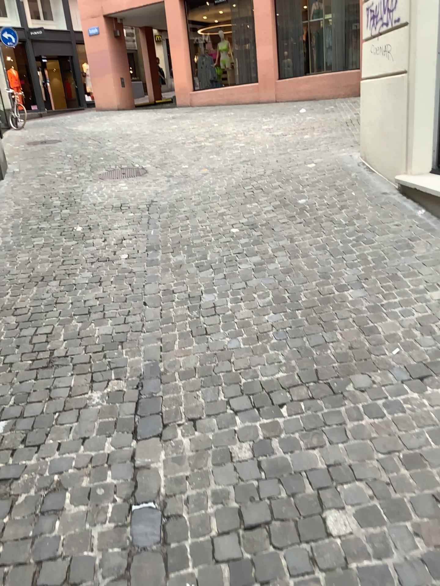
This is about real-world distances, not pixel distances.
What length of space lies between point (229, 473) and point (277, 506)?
24 cm

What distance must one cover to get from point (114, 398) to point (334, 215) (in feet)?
8.98

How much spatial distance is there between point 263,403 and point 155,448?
0.54m

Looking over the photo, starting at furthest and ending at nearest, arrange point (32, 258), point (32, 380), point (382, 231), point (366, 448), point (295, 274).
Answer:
point (32, 258), point (382, 231), point (295, 274), point (32, 380), point (366, 448)

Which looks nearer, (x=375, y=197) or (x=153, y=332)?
(x=153, y=332)

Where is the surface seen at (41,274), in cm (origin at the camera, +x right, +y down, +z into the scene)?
(-147, -10, 402)

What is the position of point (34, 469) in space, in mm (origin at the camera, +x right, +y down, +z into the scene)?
(-771, 764, 2037)

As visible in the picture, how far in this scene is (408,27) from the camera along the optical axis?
419cm

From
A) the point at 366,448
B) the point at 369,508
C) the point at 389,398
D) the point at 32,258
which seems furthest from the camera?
the point at 32,258

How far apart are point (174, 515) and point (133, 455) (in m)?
0.38

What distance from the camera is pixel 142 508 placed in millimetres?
1826

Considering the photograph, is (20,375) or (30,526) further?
(20,375)

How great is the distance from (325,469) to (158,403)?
881 mm

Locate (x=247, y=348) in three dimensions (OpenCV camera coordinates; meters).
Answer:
(0.16, 0.34, 2.72)

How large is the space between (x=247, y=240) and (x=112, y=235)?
1.44 meters

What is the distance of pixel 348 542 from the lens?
5.22 feet

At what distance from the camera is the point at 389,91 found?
456cm

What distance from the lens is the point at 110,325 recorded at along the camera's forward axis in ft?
10.4

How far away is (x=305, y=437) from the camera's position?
6.73 feet

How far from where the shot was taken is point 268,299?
317 centimetres

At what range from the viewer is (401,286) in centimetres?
309

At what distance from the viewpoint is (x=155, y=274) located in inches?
149
